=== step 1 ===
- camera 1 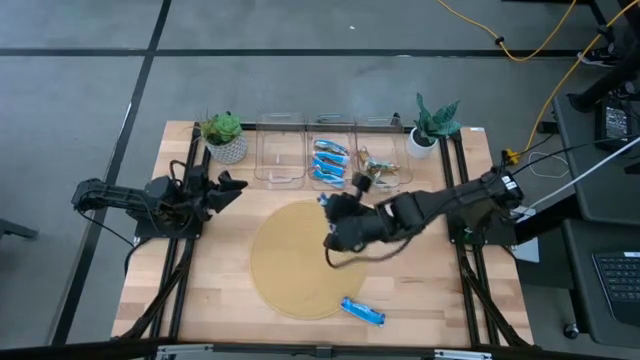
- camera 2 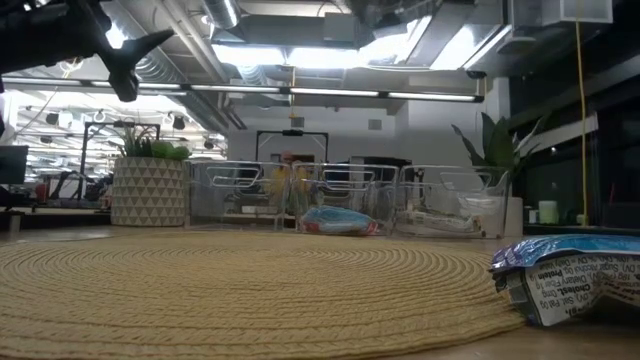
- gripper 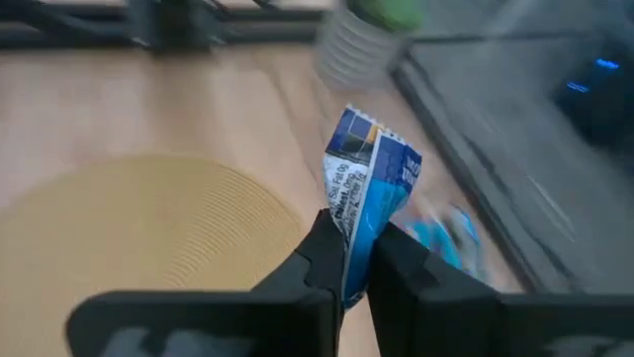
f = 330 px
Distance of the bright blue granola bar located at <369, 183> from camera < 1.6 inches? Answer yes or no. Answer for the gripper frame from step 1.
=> no
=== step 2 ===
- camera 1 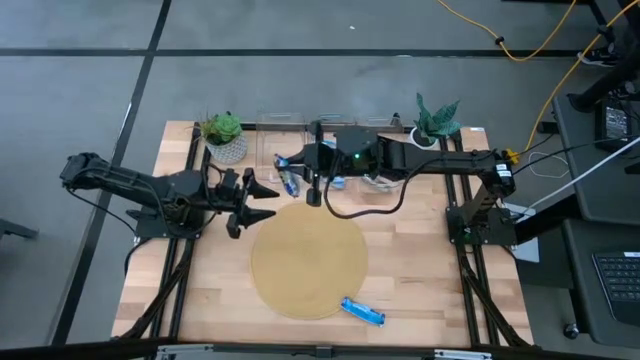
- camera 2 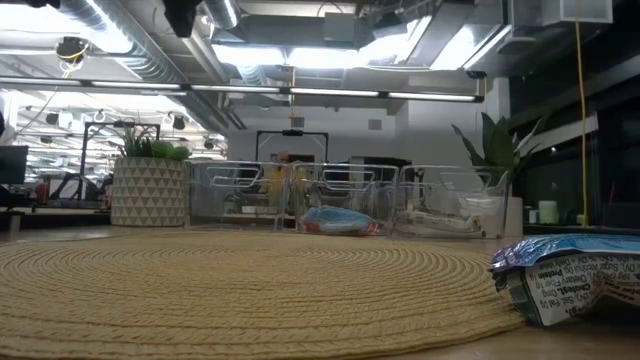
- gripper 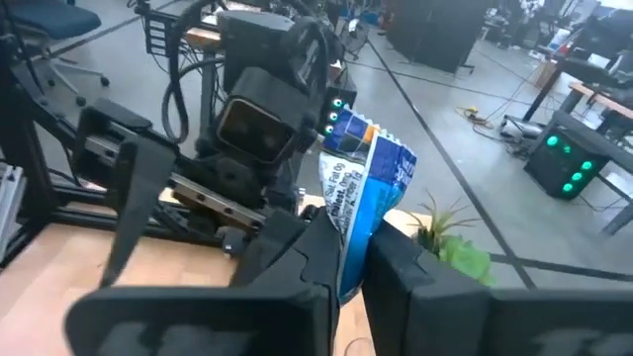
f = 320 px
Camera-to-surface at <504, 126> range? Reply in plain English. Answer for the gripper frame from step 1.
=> The photo places the surface at <504, 126> at a depth of 85.4 inches.
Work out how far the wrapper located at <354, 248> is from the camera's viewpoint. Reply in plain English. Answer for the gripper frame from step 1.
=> Seen from the camera, the wrapper located at <354, 248> lies at a depth of 3.4 inches.
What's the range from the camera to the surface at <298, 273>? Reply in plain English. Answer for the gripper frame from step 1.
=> The surface at <298, 273> lies at roughly 2.6 inches from the camera.
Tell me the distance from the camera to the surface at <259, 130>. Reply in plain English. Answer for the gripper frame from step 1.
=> Relative to the camera, the surface at <259, 130> sits at a depth of 18.5 inches.
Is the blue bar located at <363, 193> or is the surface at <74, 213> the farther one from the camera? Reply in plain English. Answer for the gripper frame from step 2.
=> Between the blue bar located at <363, 193> and the surface at <74, 213>, the one lying at greater depth is the surface at <74, 213>.
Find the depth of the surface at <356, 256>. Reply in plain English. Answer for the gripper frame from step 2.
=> The surface at <356, 256> lies at roughly 3.5 inches from the camera.
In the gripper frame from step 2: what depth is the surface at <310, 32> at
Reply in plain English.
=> The distance from the camera to the surface at <310, 32> is 9.6 inches.
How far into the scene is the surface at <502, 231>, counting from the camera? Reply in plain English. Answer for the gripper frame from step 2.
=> Seen from the camera, the surface at <502, 231> lies at a depth of 89.8 inches.
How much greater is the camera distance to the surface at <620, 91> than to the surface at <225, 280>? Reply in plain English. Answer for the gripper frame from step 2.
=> The front-to-back separation from the surface at <225, 280> back to the surface at <620, 91> is 93.1 inches.
